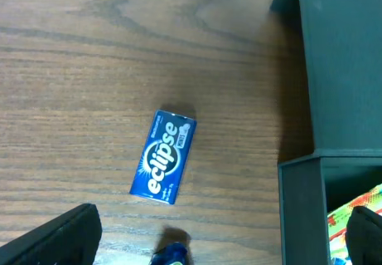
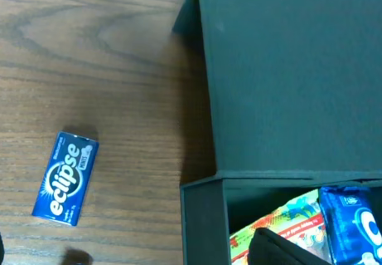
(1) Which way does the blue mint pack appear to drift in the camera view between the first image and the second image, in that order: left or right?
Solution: left
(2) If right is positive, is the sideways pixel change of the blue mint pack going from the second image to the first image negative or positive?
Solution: positive
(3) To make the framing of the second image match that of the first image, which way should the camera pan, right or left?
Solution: left
